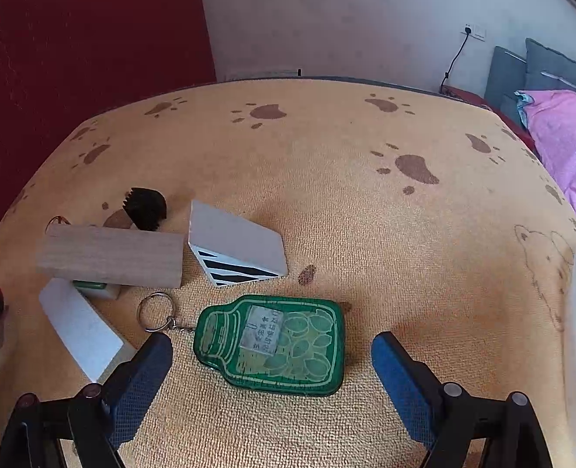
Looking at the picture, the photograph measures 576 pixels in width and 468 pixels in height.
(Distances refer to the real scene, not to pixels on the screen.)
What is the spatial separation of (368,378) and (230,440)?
70 millimetres

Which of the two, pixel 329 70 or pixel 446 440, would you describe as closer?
pixel 446 440

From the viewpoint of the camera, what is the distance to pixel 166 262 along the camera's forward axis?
5.34 inches

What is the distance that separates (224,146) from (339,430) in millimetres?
234

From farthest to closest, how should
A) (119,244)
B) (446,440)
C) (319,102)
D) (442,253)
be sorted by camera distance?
(319,102)
(442,253)
(119,244)
(446,440)

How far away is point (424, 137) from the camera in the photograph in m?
0.248

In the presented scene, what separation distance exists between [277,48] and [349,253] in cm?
141.2

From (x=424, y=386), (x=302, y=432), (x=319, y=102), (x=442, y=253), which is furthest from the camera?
(x=319, y=102)

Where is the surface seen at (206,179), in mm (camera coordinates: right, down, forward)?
(-64, -44, 203)

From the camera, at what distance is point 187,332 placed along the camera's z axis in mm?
125

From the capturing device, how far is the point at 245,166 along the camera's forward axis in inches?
8.29

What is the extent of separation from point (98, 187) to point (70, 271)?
14.3cm

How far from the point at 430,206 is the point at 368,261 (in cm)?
7.7

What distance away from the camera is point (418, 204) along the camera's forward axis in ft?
0.594

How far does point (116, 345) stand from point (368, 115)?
0.308m

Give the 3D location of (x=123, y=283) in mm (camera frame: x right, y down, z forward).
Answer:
(-92, 26, 127)

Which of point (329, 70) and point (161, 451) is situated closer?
point (161, 451)

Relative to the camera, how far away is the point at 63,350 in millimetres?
113

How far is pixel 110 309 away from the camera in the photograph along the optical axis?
133 mm

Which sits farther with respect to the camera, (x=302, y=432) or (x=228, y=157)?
(x=228, y=157)

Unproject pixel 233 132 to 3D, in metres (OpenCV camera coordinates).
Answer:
(-0.052, -0.102, 0.250)

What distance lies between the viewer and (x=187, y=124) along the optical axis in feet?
0.903

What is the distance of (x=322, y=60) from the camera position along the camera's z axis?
1.192 m
